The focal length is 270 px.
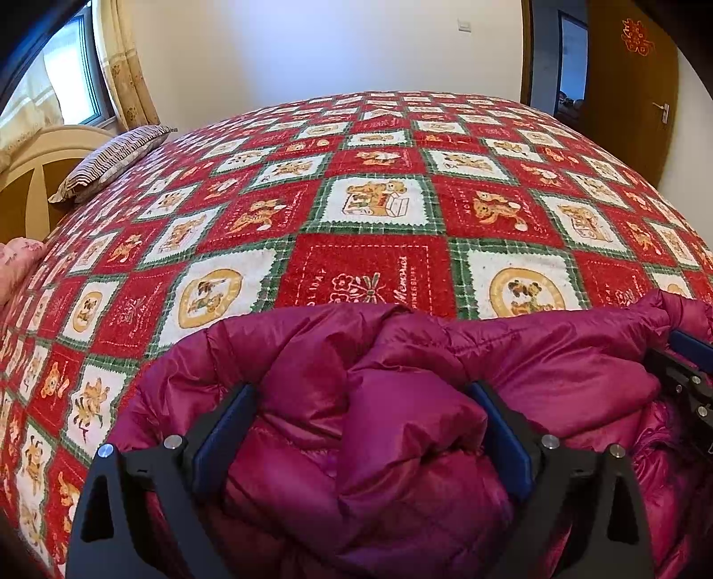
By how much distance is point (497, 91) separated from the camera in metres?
1.281

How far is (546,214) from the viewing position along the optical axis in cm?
18.3

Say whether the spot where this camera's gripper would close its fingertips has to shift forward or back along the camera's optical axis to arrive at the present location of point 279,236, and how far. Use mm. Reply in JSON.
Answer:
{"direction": "forward", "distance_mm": 53}

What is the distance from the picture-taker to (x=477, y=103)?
561 mm

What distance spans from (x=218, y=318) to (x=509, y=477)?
0.155m

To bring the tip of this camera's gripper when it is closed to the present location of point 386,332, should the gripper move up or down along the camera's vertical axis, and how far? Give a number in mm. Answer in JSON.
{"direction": "up", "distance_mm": 26}

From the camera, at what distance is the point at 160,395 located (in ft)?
0.293

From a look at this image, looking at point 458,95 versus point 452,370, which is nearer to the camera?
point 452,370

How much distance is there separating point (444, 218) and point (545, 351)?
11.6 cm

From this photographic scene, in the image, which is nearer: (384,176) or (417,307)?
(417,307)

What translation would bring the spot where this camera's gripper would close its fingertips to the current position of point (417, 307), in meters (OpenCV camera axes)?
(0.029, -0.035, 0.003)

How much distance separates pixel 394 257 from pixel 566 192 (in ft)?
0.747

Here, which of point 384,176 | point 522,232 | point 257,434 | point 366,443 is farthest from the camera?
point 384,176

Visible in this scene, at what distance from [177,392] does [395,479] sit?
0.089 m

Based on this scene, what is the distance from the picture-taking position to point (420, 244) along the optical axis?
163 millimetres

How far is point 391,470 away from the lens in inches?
2.50

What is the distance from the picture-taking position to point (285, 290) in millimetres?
148

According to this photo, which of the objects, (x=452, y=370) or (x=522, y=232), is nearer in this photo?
(x=452, y=370)

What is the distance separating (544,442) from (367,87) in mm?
1944

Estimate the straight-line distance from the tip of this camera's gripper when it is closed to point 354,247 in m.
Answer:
0.079

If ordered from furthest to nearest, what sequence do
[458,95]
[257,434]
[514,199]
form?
[458,95] > [514,199] > [257,434]

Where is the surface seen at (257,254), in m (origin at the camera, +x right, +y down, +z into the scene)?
(-0.068, -0.035, 0.172)

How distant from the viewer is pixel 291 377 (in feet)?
0.307

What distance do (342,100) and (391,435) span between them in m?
0.858

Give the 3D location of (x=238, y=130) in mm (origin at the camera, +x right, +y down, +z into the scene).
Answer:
(-294, -427, 518)

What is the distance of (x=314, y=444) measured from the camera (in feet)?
0.287

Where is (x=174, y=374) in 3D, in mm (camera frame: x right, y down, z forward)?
(-77, 28, 92)
